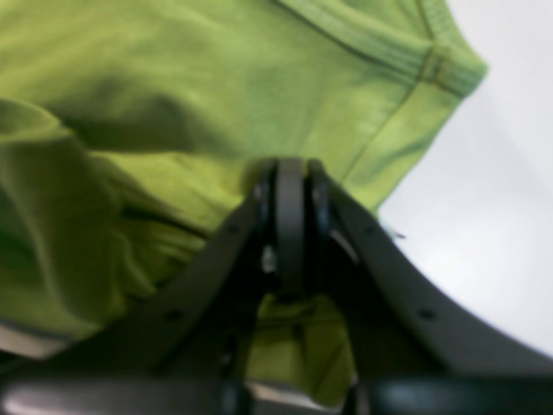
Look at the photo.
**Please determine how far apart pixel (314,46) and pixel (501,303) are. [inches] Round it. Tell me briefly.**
About 5 in apart.

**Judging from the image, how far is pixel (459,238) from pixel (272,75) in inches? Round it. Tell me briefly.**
It's about 4 in.

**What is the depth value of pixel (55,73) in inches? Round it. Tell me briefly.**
Somewhere near 5 in.

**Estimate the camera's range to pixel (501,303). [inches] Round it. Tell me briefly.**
Somewhere near 5 in.

